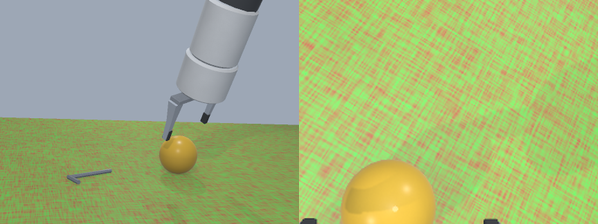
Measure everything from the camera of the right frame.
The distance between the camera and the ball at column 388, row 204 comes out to 19 cm.
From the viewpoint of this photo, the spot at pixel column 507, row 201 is 27 cm away.
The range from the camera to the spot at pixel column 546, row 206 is 28 cm.
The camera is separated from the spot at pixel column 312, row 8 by 26 cm.
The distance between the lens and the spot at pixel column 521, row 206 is 27 cm.
